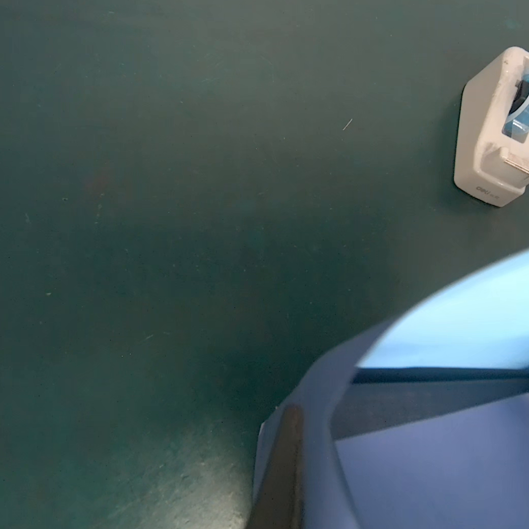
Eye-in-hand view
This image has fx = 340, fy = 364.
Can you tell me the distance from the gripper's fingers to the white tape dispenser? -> Approx. 273 millimetres.
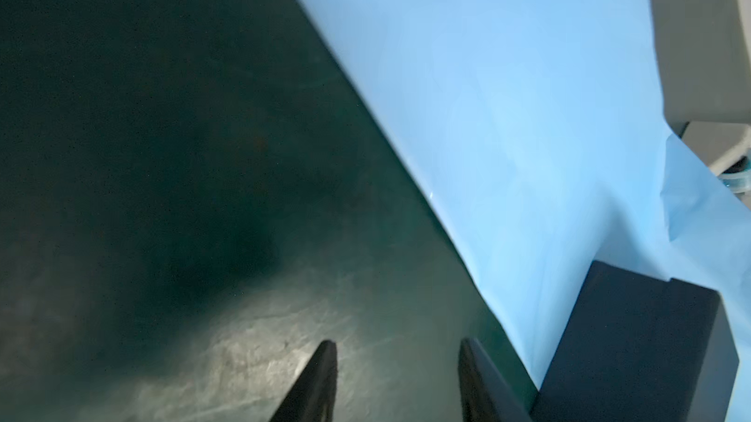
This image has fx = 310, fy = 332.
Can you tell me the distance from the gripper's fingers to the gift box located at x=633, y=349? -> Approx. 174 millimetres.
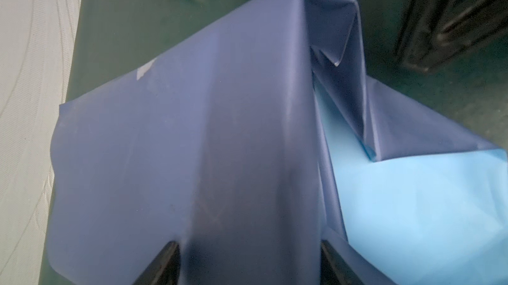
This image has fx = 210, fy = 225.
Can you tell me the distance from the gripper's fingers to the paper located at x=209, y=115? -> Approx. 61 millimetres.
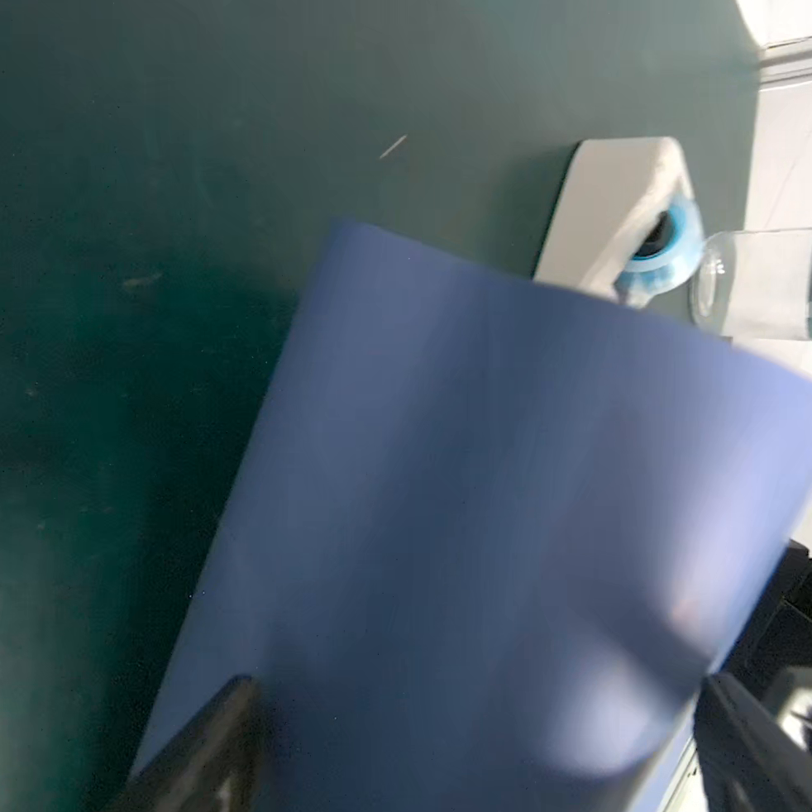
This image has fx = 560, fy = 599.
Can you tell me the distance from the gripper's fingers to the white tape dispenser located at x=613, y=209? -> Approx. 224 millimetres.
